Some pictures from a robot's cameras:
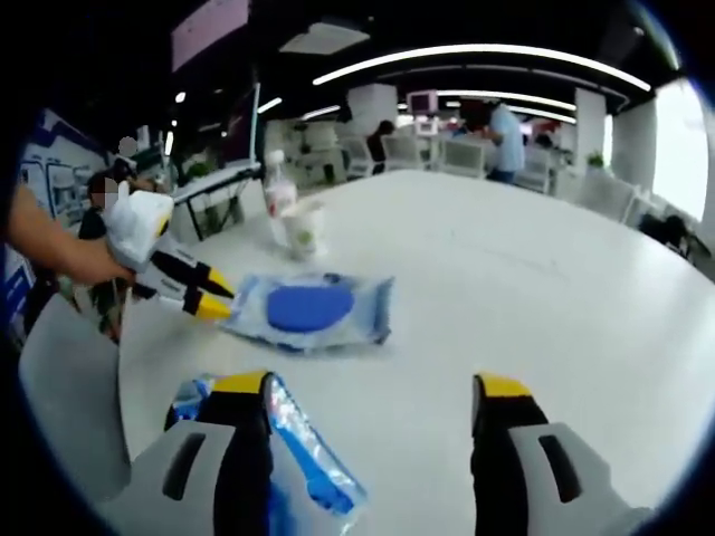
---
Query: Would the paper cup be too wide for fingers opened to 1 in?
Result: Yes
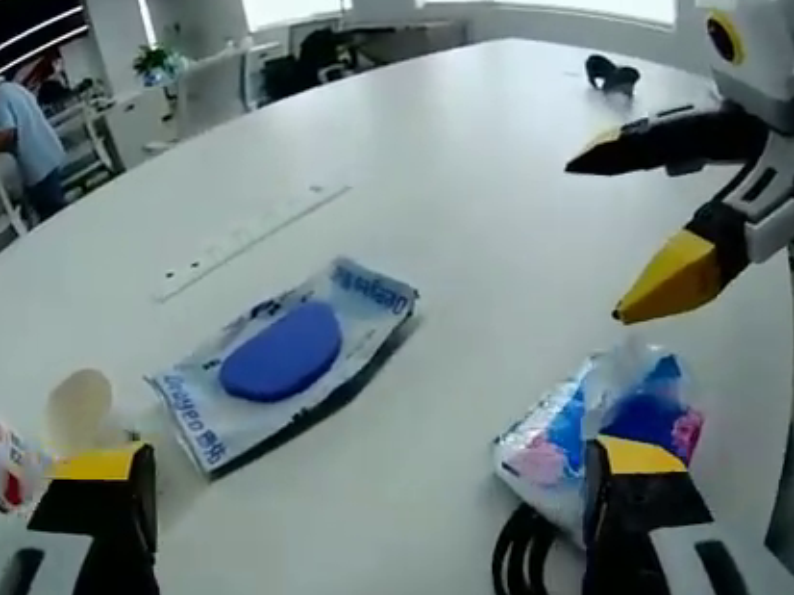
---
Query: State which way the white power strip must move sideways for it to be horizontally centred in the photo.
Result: Right
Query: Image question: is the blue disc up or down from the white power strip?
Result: Down
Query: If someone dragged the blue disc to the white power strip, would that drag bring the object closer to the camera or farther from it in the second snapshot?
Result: Farther
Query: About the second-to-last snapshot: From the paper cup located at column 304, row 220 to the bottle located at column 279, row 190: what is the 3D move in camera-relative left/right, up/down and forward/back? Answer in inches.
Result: 2.3 in left, 2.5 in up, 1.5 in forward
